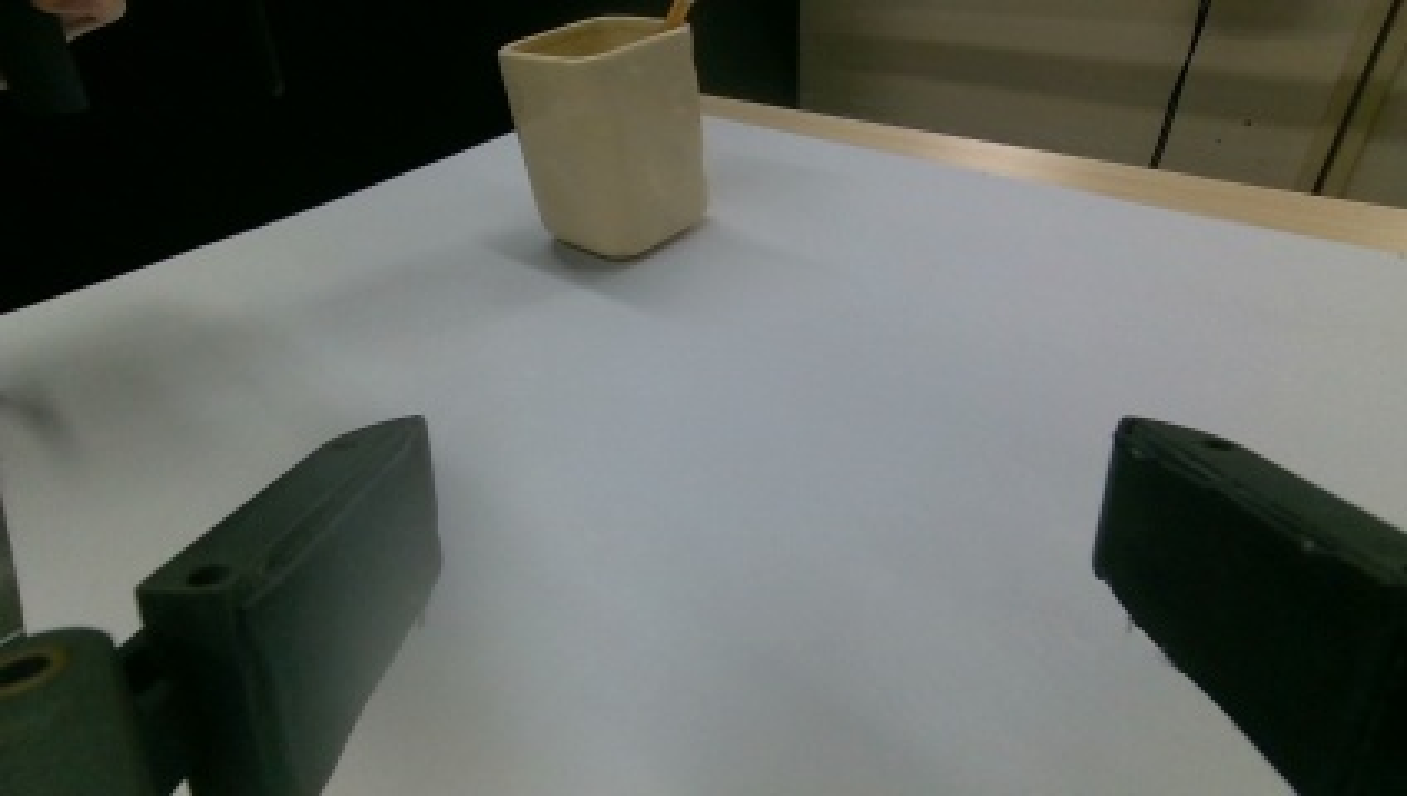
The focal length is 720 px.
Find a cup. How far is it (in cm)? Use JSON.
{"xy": [598, 74], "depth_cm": 33.9}
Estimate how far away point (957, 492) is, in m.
0.24
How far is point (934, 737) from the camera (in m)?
0.18
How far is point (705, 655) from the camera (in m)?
0.21
